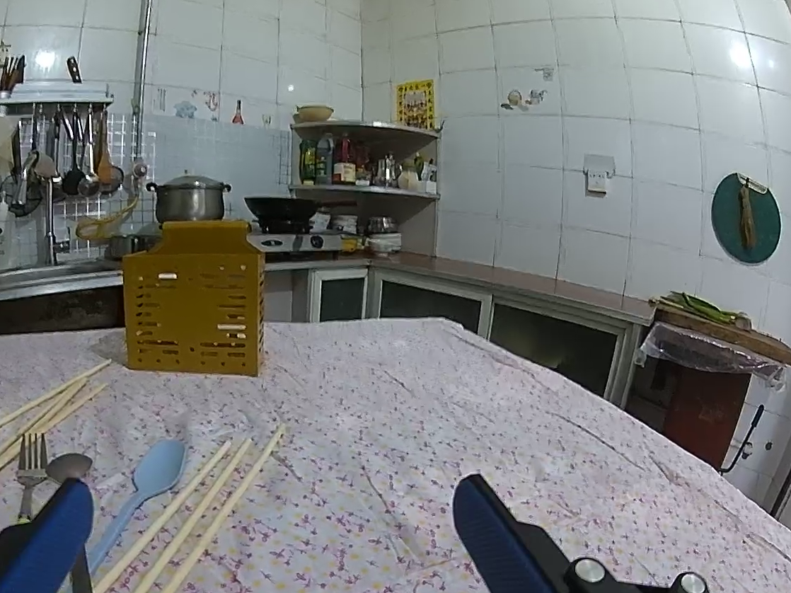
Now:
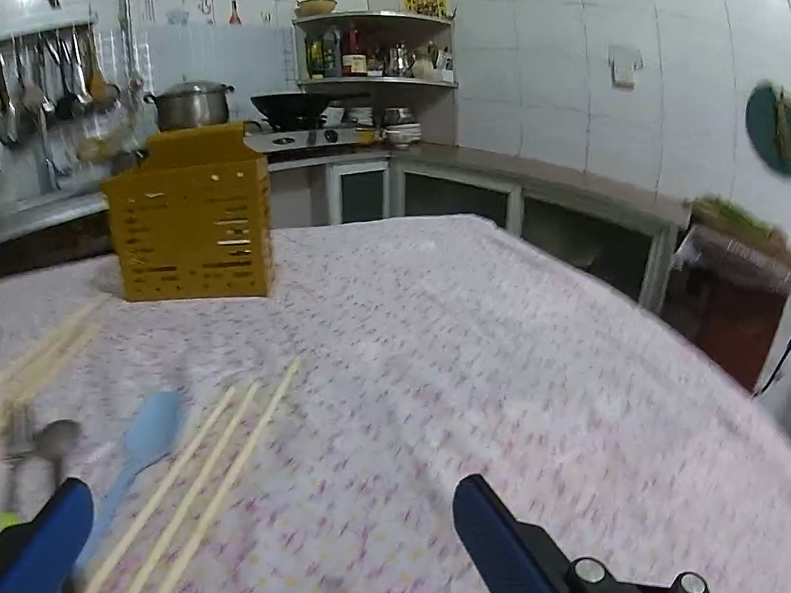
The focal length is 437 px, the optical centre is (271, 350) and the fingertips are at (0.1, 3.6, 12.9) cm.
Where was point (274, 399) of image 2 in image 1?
[264, 453]
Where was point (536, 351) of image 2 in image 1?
[490, 426]
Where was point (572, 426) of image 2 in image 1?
[520, 480]
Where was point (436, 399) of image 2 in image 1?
[402, 460]
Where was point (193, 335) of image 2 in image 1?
[191, 401]
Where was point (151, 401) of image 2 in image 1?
[156, 448]
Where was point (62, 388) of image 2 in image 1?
[72, 430]
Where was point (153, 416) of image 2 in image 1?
[158, 459]
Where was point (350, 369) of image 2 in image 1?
[328, 435]
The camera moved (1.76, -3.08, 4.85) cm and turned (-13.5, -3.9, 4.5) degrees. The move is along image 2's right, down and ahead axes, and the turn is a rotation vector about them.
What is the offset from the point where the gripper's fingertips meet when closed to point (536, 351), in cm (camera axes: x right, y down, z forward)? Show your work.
Match in image 1: (490, 426)
Lens distortion: too large to triangulate
Depth ≈ 28.5 cm
Right of the camera ≈ 20.0 cm
Down from the camera ≈ 0.0 cm
From the fingertips = (right, down, depth) − fingertips = (20.0, 0.0, 28.5) − (0.1, 3.6, 12.9) = (19.9, -3.6, 15.6) cm
Is that point where the fingertips would close? no
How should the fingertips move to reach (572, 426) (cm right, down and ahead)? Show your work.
Match in image 1: (520, 480)
Lens distortion: too large to triangulate
Depth ≈ 21.6 cm
Right of the camera ≈ 18.3 cm
Down from the camera ≈ 4.6 cm
From the fingertips = (right, down, depth) − fingertips = (18.3, 4.6, 21.6) − (0.1, 3.6, 12.9) = (18.2, 1.0, 8.7) cm
Is that point where the fingertips would close? no
